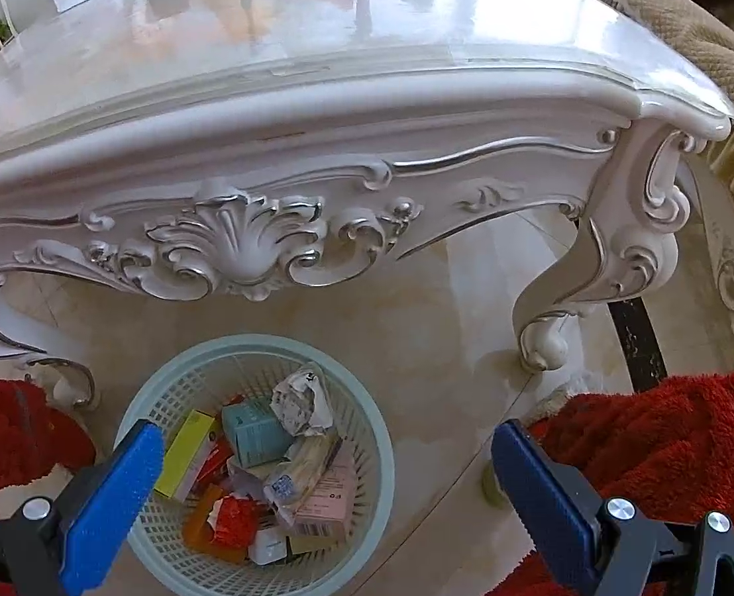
What distance separates pixel (339,37) from pixel (313,91)?
A. 1.7 inches
B. 1.0 inches
Answer: A
Estimate the camera's range to pixel (54,192).
A. 7.9 inches
B. 17.3 inches
Answer: A
Which is further off, pixel (401,587) or pixel (260,17)?
A. pixel (401,587)
B. pixel (260,17)
Answer: A
Out of pixel (613,225) and pixel (313,91), which is closer in?
A. pixel (613,225)
B. pixel (313,91)
Answer: B
What's the range from the camera to pixel (339,37)?
A. 6.8 inches
B. 15.0 inches
C. 10.1 inches
Answer: A
Pixel (324,455): more than 20 inches from the lens or not?
A. Yes
B. No
Answer: B
What's the spatial distance between pixel (54,192) and pixel (401,587)?
A. 38.8 inches
B. 22.3 inches
Answer: B
